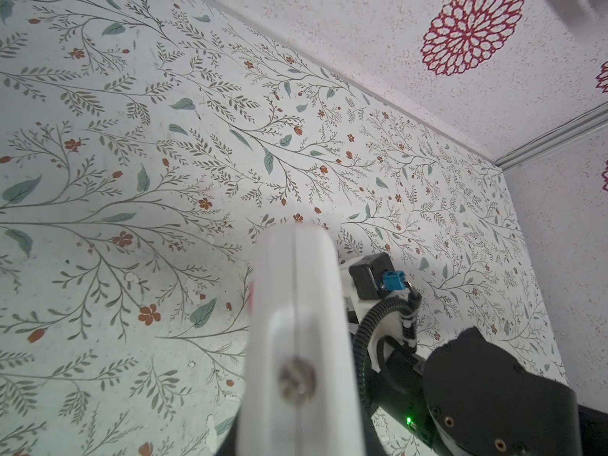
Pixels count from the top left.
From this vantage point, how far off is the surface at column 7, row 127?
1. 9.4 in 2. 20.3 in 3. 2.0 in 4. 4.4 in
1
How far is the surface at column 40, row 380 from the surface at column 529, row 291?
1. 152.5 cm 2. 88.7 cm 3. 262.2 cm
2
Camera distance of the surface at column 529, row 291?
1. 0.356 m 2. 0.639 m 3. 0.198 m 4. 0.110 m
2
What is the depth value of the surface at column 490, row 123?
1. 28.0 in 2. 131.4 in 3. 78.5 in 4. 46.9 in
1
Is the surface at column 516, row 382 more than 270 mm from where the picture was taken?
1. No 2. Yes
1
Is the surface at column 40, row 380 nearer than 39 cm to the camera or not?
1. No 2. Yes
2
